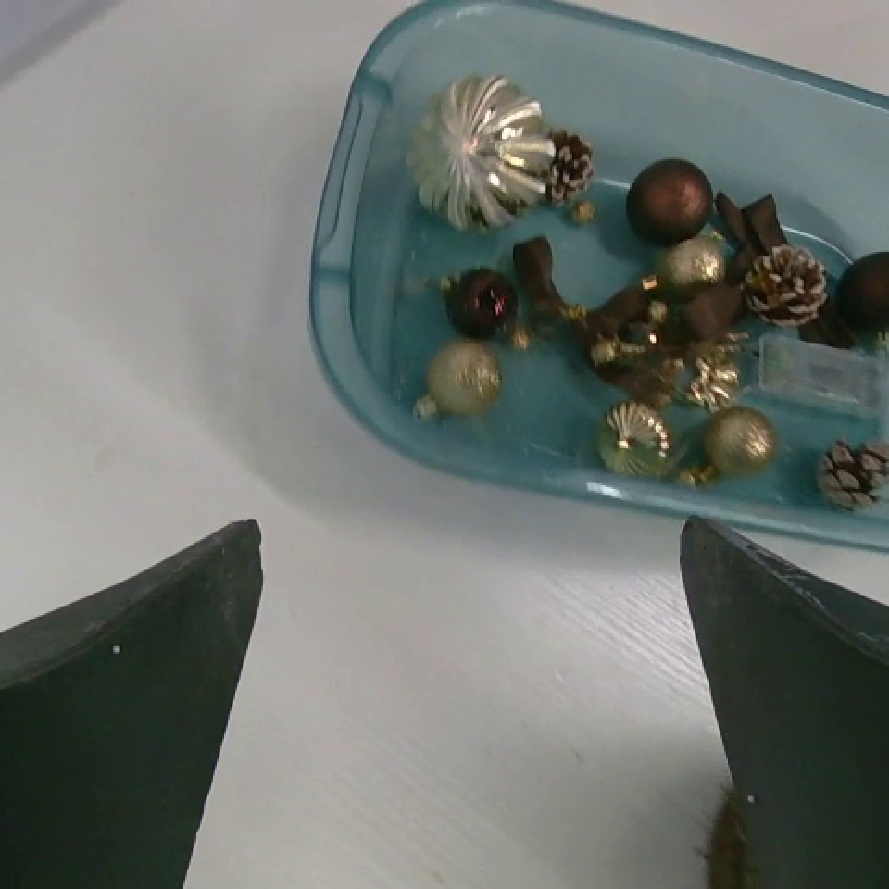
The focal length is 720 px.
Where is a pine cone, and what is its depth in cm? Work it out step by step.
Position in the image: (788, 278)
Opposite edges: (745, 290), (824, 282)
Size in the image = sqrt((824 - 745)^2 + (290 - 282)^2) = 79 px
Real size ≈ 4.3 cm
Depth = focal length * real size / size in the image = 720 * 4.3 / 79 = 39.2 cm
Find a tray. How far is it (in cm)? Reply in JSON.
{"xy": [865, 171], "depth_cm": 42.2}
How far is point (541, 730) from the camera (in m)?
0.34
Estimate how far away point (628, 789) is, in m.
0.34
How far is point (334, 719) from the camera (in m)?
0.32
